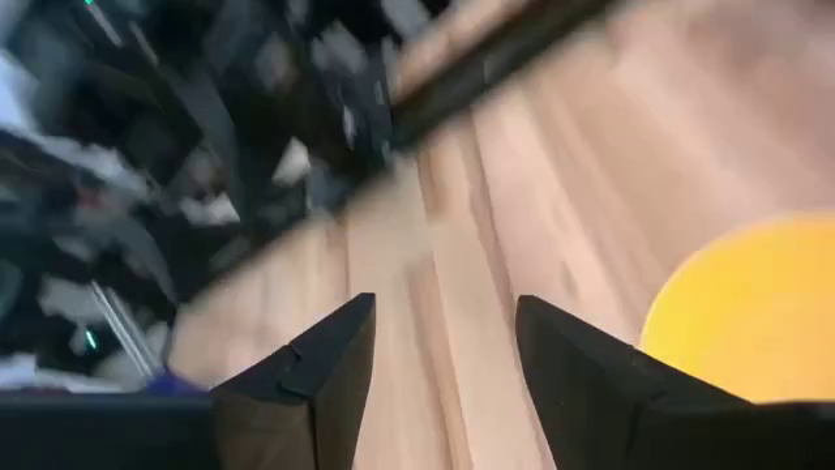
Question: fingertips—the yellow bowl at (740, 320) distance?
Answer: 5.6 inches

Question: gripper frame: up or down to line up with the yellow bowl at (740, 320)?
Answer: down

